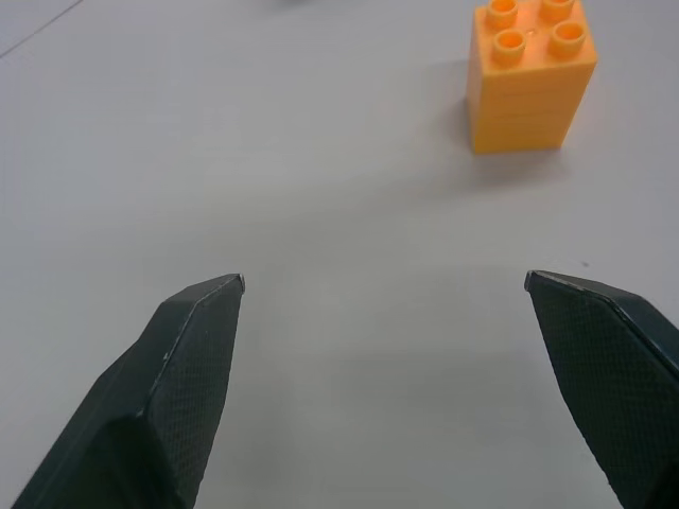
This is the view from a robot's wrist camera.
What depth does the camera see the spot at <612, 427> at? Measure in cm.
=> 6.9 cm
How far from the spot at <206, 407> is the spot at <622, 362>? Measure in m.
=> 0.070 m
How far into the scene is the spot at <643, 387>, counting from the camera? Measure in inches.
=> 2.5 in
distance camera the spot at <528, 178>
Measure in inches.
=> 5.4 in
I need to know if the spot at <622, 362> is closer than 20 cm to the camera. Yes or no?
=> yes
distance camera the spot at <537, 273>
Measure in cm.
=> 9.6 cm
